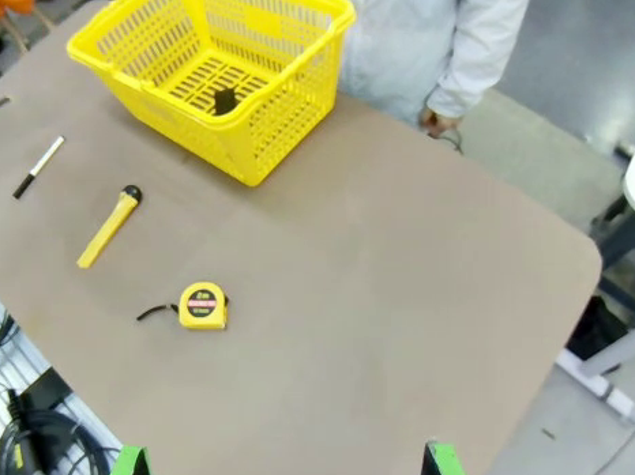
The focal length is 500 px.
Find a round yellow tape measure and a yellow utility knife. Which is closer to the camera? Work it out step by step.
Round yellow tape measure: pixel (202, 308), depth: about 61.0 cm
Yellow utility knife: pixel (128, 199), depth: about 69.7 cm
Compare the depths: 61.0 < 69.7
Closer to the camera: round yellow tape measure
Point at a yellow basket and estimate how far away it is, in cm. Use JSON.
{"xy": [195, 31], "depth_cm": 75.2}
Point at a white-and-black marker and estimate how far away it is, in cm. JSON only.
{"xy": [56, 144], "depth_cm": 78.2}
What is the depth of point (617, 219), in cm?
145.0
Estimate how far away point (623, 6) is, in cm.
194.4
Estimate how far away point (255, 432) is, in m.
0.569
